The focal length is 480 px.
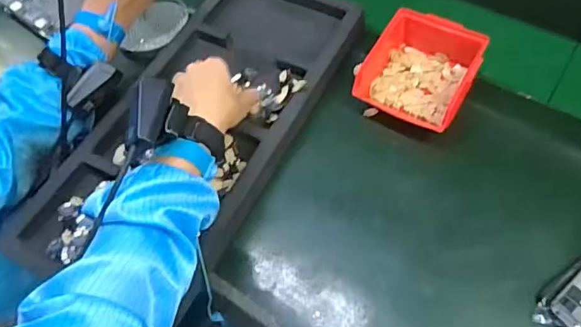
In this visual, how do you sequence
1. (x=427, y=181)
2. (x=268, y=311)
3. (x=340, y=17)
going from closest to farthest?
(x=268, y=311), (x=427, y=181), (x=340, y=17)

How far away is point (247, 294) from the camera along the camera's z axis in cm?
52.1

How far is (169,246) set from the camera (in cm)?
41.9

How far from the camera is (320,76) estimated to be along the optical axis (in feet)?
1.978

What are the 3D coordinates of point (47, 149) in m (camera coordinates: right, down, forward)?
(-0.284, -0.020, 0.593)

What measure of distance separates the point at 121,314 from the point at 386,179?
12.78 inches

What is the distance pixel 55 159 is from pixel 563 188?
0.599 m

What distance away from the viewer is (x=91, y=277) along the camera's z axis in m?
0.382

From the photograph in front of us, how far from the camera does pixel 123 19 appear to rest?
2.045 ft

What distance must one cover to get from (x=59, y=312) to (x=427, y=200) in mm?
391

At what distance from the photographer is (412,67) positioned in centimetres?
61.5

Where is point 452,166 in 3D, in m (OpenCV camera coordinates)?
(0.197, 0.003, 0.572)

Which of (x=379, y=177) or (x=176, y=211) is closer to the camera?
(x=176, y=211)

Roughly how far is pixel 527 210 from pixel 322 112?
0.272m

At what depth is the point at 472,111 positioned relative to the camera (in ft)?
1.930

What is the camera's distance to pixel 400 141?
1.920ft

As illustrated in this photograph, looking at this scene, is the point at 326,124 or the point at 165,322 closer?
the point at 165,322

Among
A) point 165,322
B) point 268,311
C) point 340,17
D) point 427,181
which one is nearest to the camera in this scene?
point 165,322

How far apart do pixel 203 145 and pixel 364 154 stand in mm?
205

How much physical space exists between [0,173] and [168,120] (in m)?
0.240

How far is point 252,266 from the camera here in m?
0.534

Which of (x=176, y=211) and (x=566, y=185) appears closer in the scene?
(x=176, y=211)

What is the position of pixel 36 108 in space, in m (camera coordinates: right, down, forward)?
(-0.290, -0.066, 0.576)
